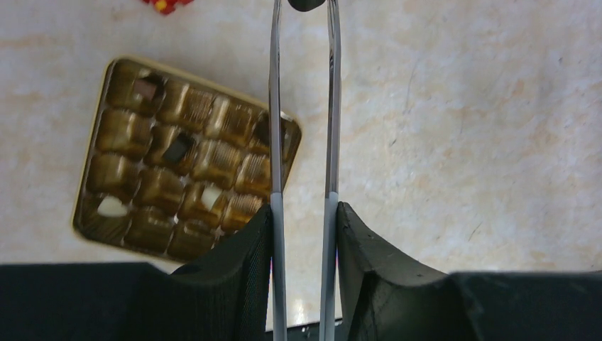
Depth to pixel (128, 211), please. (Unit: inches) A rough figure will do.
12 inches
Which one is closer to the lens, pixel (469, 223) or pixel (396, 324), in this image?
pixel (396, 324)
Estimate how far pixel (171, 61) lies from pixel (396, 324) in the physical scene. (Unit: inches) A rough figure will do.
13 inches
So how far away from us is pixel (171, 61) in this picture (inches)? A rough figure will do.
12 inches
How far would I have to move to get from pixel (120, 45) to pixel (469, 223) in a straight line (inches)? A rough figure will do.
18 inches
